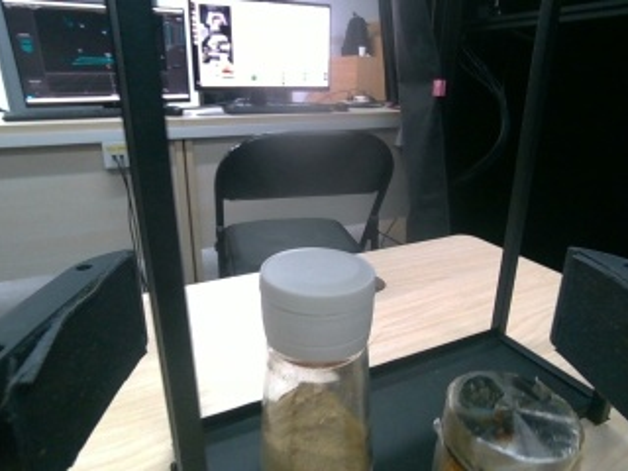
The camera sees point x=120, y=154 at a depth of 1.41 m.
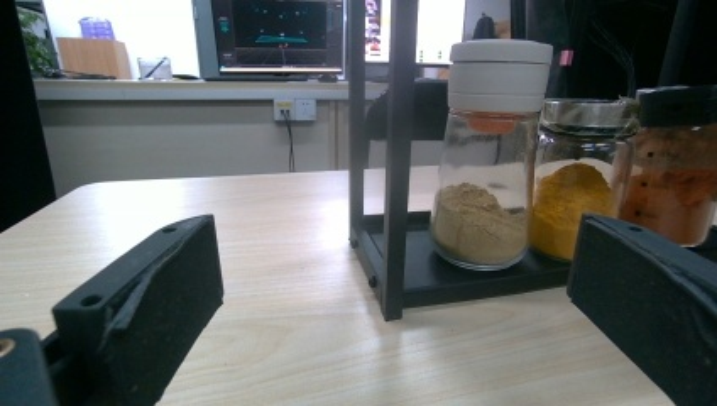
The camera sees point x=464, y=98 at a depth of 0.25 m.
